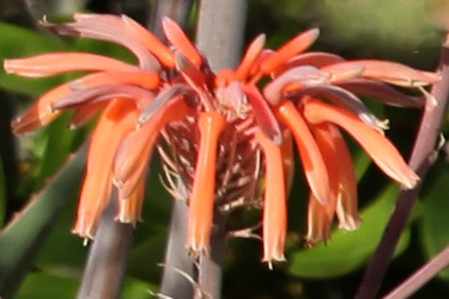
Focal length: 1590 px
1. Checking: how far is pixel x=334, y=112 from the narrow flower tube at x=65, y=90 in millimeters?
58 mm.
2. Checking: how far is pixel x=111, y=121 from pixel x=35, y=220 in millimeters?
86 mm.
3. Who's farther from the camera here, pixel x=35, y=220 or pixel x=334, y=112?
Pixel x=35, y=220.
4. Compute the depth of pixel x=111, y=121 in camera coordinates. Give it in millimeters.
330 mm.
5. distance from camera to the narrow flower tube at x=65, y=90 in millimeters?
342 mm.
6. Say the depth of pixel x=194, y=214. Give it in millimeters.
316 mm.
